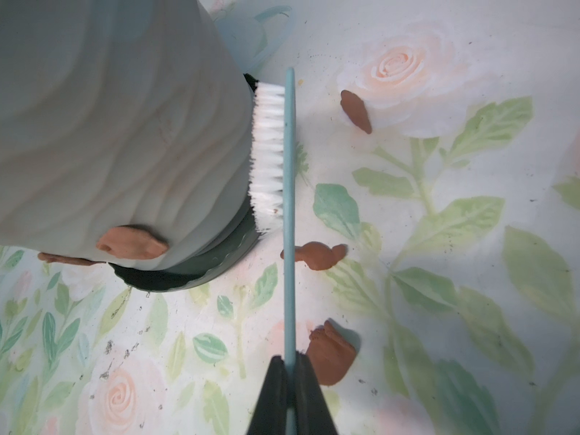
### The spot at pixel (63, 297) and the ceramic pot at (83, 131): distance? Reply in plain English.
Measured in 3D, the distance from the spot at pixel (63, 297) to the ceramic pot at (83, 131) is 295 mm.

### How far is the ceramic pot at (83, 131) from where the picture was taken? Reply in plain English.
The ceramic pot at (83, 131) sits 104 mm from the camera.

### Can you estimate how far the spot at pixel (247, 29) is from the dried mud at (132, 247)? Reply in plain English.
Between the dried mud at (132, 247) and the spot at pixel (247, 29), the distance is 305 mm.

